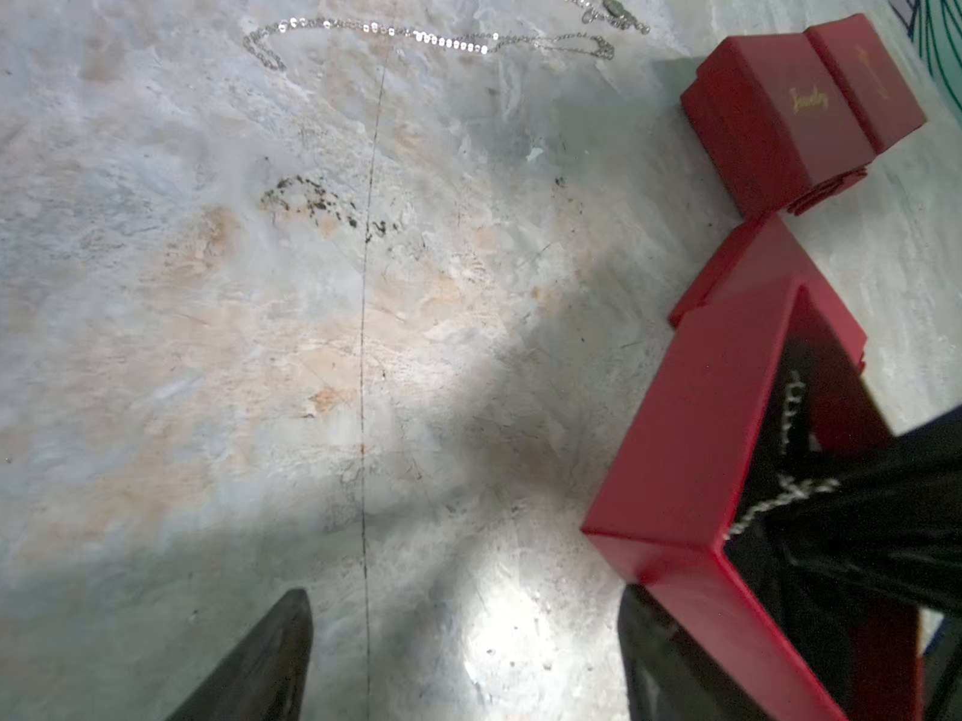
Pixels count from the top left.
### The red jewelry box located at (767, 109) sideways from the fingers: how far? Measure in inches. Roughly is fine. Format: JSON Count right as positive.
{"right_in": 6}

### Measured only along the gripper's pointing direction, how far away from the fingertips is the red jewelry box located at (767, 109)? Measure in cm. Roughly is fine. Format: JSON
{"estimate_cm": 18}

